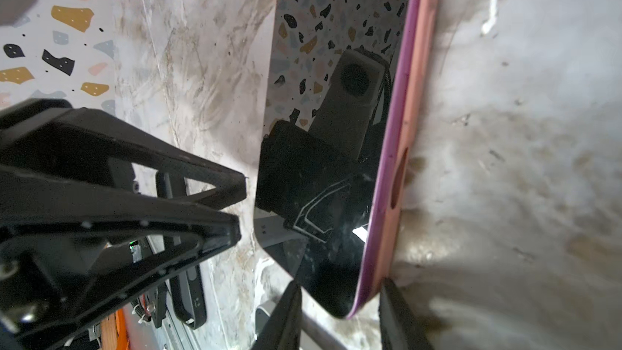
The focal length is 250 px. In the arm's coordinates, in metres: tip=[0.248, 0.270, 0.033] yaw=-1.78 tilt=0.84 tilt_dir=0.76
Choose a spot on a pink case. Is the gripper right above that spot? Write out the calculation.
Pink case: at (417, 83)
Spot straight below the gripper: (338, 292)
Offset right in the picture ≈ 0.027 m
Offset up in the picture ≈ 0.071 m
Picture right, in the arm's axes = (cos(yaw), sin(yaw)) = (cos(-1.78), sin(-1.78)) = (-0.208, -0.978)
Picture up, in the arm's axes = (-sin(yaw), cos(yaw)) = (0.978, -0.208)
Move = offset right * picture right + offset up * picture up = 0.027 * (-0.208, -0.978) + 0.071 * (0.978, -0.208) = (0.064, -0.041) m
Target = tip + move = (0.248, 0.270) + (0.064, -0.041) = (0.312, 0.229) m
Distance to move = sqrt(0.064^2 + (-0.041)^2) = 0.076 m
Lined up (within 0.02 m)? 0.076 >= 0.02, so no
